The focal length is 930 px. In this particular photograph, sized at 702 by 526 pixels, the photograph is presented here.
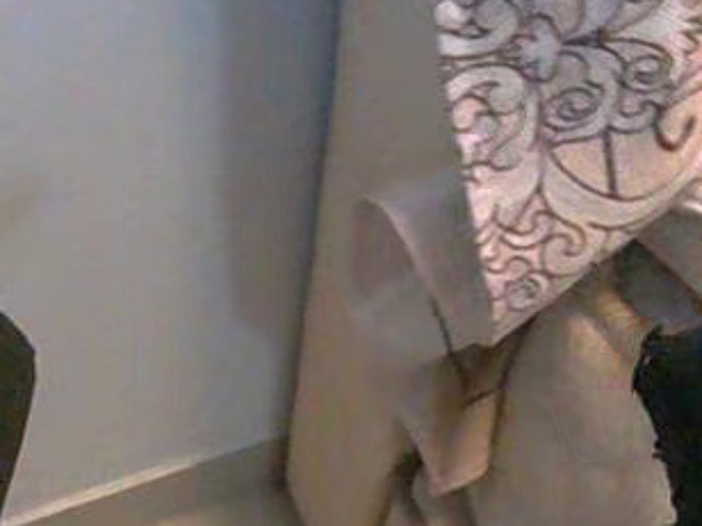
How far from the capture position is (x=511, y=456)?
0.513m

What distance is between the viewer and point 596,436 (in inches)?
17.60

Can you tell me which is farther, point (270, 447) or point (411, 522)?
point (270, 447)

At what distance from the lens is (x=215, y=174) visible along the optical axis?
565 millimetres

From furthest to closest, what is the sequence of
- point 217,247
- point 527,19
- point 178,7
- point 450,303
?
point 217,247
point 178,7
point 450,303
point 527,19

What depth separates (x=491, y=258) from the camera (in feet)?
1.128

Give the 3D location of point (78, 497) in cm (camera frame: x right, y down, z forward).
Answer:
(-23.5, 20.3, 78.0)

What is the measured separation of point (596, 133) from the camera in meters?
0.325

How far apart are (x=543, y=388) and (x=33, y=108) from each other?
296 mm

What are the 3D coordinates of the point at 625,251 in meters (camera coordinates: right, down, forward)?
(0.118, -0.004, 0.414)

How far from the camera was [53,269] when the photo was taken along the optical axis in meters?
0.560

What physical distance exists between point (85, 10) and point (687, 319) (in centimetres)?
30.6

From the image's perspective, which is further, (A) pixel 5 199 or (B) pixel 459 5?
(A) pixel 5 199

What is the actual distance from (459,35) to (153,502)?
0.631 metres

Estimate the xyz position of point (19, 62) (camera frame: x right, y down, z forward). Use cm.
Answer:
(-16.3, -9.8, 44.6)

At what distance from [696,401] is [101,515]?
78.6 cm

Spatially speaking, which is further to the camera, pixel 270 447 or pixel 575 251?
pixel 270 447

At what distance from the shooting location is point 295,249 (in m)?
0.659

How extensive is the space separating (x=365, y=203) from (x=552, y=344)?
0.380 ft

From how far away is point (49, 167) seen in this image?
500 millimetres

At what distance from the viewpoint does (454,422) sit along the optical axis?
0.523 metres

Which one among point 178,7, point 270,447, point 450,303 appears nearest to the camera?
point 450,303

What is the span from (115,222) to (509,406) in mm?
254
